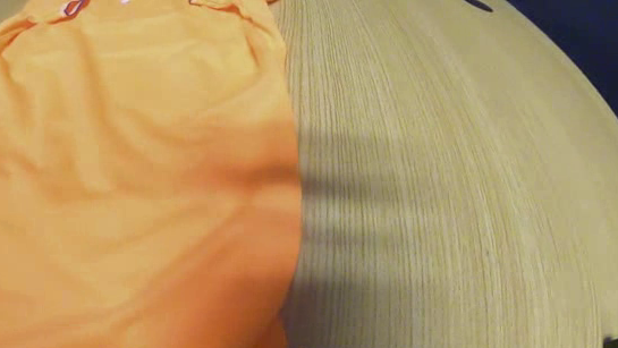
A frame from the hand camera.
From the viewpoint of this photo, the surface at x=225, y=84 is 19.9 cm away.
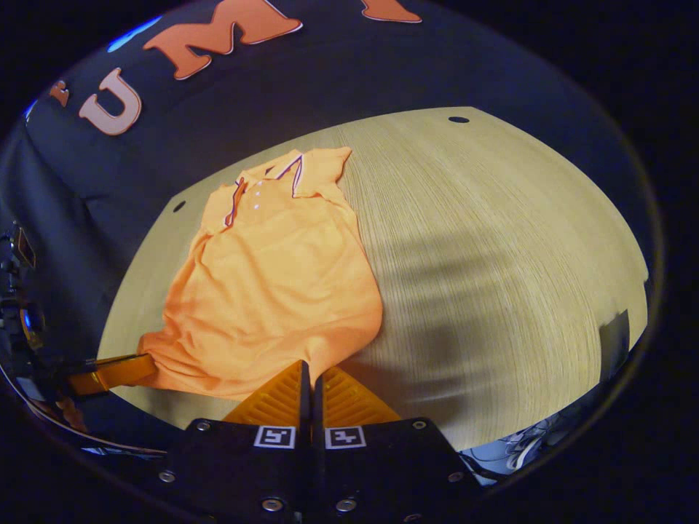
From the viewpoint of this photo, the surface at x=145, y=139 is 38.8 cm away.
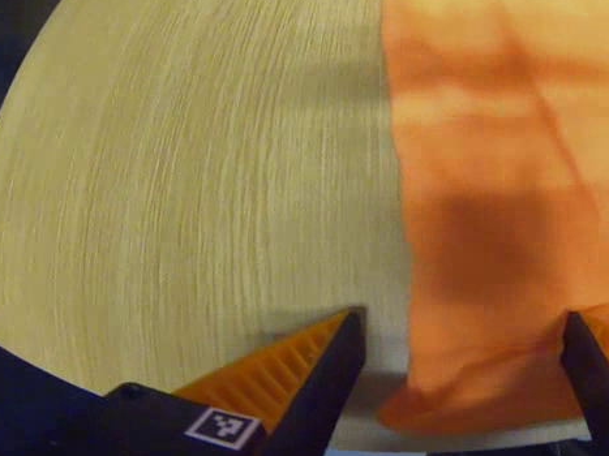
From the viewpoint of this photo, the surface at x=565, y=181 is 13.1 cm away.
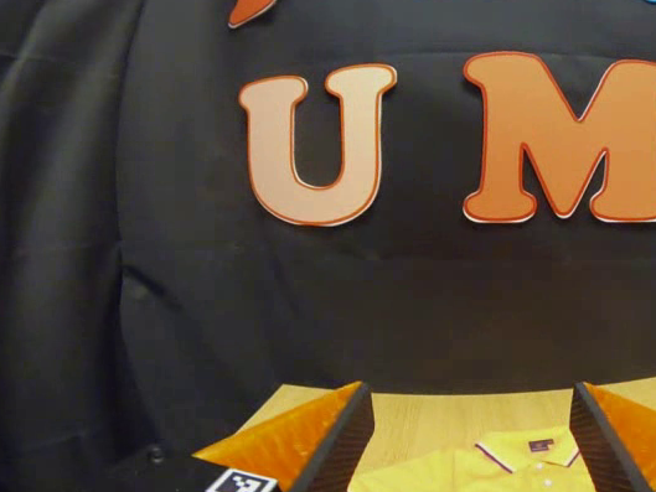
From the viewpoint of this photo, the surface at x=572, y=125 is 52.6 cm away.
